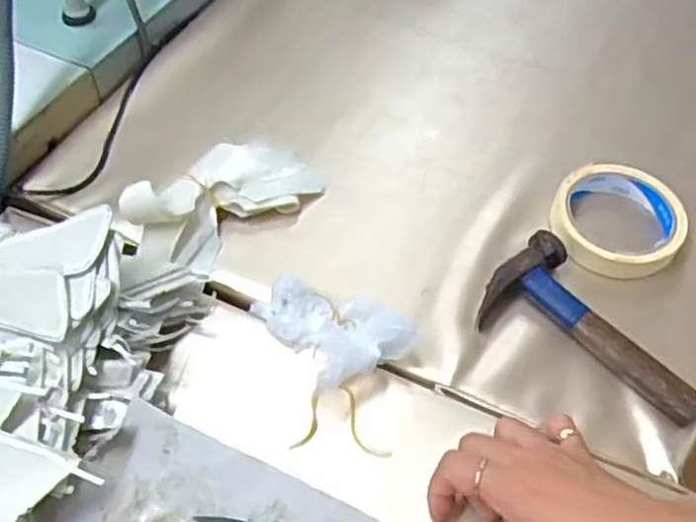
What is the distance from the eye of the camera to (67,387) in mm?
434

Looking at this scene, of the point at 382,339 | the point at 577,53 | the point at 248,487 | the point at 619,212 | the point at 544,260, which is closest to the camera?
the point at 248,487

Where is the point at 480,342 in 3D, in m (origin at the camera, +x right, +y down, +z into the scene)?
(0.093, 0.057, 0.518)

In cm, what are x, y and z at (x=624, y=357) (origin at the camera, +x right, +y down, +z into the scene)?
(18.3, 6.4, 49.1)

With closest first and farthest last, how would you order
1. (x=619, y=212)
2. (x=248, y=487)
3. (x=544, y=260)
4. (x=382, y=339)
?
(x=248, y=487)
(x=382, y=339)
(x=544, y=260)
(x=619, y=212)

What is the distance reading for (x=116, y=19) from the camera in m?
0.660

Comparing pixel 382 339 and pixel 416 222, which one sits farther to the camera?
pixel 416 222

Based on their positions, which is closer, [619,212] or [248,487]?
[248,487]

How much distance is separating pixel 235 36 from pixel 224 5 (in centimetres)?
5.6

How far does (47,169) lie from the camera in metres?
0.595

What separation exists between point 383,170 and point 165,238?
0.617 ft

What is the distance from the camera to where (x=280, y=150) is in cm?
57.8

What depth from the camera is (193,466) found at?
1.438 ft

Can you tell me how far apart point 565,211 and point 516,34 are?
0.725ft

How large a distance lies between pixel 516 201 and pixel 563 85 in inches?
5.71

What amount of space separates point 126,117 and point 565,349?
407 millimetres

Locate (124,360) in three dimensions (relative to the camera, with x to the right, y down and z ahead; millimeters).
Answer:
(-136, 60, 450)

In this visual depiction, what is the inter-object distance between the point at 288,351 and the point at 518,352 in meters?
0.159

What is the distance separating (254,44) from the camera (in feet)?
2.289

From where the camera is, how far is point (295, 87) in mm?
664

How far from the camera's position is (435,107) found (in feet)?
2.101

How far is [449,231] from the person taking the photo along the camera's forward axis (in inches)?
22.60
